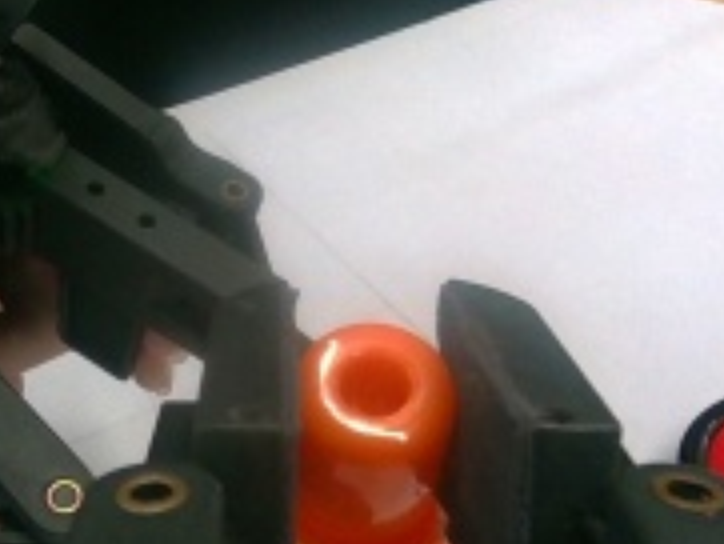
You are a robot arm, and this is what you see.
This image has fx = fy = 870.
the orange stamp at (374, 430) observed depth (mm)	88
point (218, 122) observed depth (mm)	478
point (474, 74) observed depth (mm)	487
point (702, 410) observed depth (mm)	260
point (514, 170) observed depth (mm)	394
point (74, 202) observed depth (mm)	132
